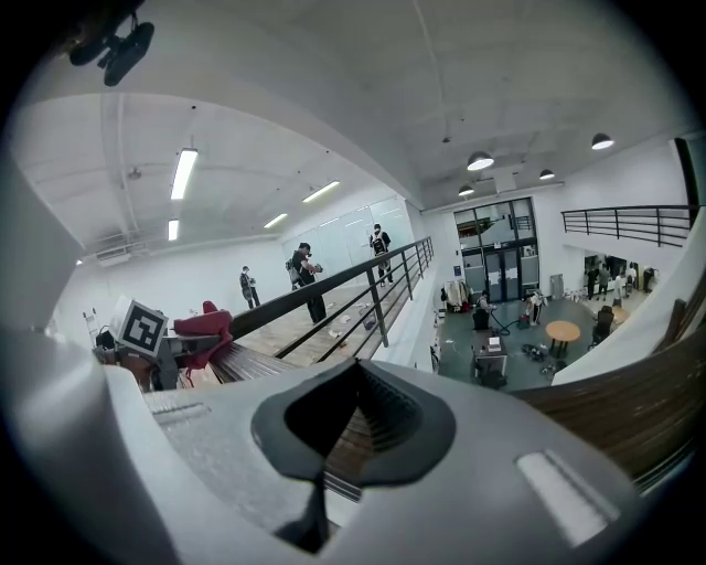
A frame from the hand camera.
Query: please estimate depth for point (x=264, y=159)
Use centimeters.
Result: Somewhere near 291.5 centimeters.
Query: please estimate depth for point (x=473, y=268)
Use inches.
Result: Somewhere near 254.1 inches.
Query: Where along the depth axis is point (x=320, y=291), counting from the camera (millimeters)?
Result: The camera is 933 millimeters from point (x=320, y=291).
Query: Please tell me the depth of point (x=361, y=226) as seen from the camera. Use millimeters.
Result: About 4883 millimeters.
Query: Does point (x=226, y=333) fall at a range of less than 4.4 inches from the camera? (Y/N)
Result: N.
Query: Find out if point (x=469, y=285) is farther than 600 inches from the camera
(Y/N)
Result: N.
